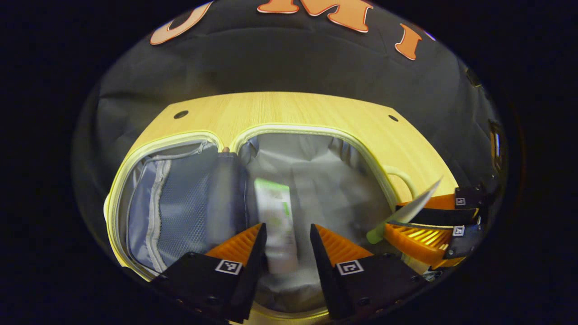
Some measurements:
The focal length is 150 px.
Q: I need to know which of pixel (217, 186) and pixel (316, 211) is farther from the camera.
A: pixel (316, 211)
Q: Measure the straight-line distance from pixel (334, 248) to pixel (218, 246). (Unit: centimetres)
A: approximately 9.1 cm
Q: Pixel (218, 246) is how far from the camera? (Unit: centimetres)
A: approximately 8.9 cm
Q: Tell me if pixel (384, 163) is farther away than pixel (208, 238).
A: yes
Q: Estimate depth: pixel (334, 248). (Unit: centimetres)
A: approximately 8.9 cm
